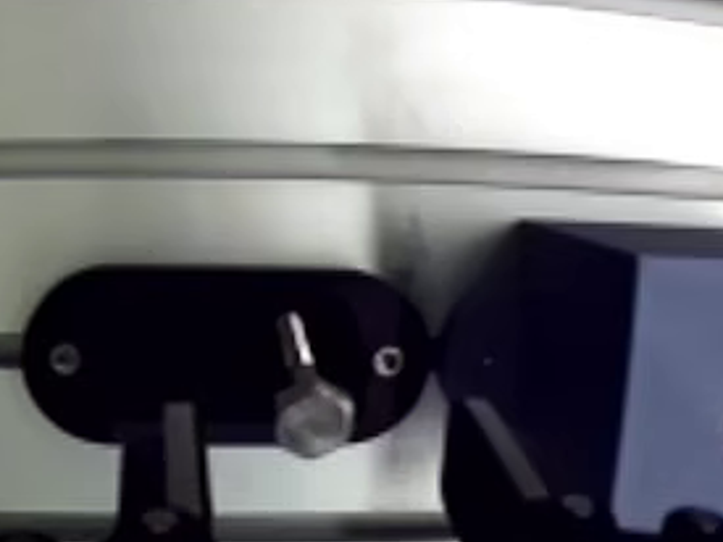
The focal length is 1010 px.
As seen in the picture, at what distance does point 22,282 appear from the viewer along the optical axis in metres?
0.248

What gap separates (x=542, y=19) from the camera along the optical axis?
0.265 meters

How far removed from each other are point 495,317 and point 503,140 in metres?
0.047

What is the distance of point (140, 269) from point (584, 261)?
108 millimetres

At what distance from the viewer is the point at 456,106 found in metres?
0.264

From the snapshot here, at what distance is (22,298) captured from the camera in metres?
0.248

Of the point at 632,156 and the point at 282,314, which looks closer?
the point at 282,314

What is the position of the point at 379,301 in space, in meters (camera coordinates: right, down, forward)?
(0.005, 0.008, 0.260)

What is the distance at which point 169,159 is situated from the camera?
257mm

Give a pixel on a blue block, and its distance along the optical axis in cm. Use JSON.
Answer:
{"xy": [676, 353], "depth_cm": 20.9}

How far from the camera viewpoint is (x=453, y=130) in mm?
264

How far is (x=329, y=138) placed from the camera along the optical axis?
25.8cm

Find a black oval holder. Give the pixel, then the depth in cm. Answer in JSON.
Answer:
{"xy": [122, 353], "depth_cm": 24.3}

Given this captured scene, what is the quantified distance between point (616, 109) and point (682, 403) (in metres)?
0.095

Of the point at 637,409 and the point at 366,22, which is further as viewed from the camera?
the point at 366,22

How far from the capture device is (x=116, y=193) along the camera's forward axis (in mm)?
250

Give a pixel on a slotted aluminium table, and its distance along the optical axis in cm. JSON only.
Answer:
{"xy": [174, 80], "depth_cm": 24.8}

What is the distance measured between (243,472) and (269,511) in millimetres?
14

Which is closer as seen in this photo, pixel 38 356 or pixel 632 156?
pixel 38 356

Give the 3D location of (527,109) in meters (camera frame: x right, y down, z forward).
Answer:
(0.045, -0.043, 0.268)
